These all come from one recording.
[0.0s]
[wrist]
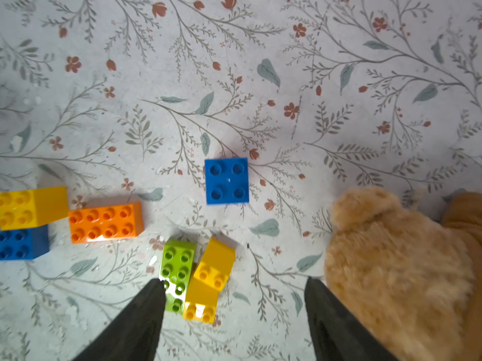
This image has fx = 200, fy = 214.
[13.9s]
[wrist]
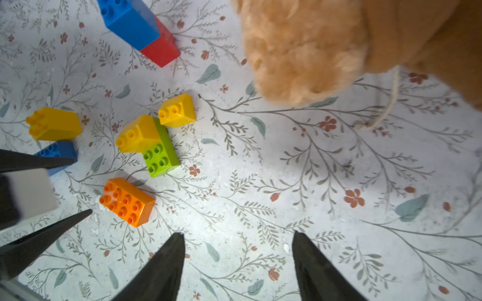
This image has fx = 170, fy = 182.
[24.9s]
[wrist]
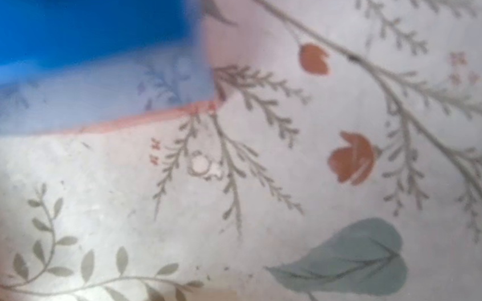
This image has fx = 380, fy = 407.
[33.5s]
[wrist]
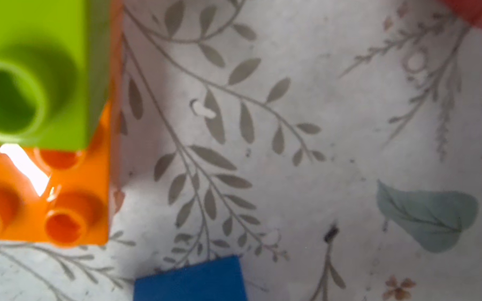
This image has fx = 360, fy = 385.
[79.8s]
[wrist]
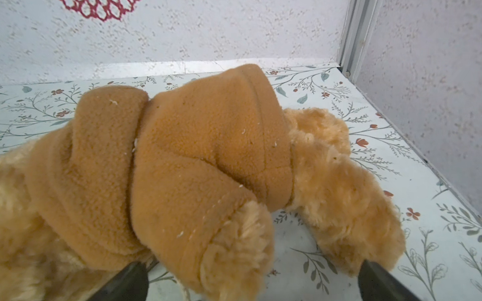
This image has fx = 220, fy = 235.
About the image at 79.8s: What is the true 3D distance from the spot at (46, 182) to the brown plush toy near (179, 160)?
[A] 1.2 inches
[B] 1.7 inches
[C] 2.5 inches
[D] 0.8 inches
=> [C]
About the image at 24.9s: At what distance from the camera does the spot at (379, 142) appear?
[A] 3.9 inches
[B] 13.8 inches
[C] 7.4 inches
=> [A]
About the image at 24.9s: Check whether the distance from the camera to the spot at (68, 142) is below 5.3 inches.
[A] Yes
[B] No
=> [A]
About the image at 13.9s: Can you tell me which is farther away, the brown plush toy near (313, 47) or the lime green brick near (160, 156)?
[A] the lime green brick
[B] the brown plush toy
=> [A]
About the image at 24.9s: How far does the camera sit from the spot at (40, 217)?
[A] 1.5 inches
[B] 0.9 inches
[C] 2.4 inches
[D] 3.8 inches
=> [D]
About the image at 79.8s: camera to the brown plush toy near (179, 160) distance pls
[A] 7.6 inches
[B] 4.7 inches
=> [B]
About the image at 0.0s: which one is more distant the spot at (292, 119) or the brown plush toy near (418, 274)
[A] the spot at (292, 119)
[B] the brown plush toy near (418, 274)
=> [A]
